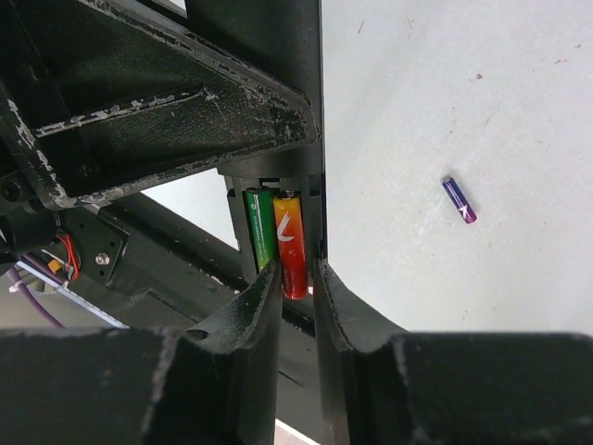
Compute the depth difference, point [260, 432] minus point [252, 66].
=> -2.5 cm
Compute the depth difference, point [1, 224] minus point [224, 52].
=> 22.4 cm
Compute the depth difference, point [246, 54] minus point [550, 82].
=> -17.6 cm
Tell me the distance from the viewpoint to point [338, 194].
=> 34.1 cm
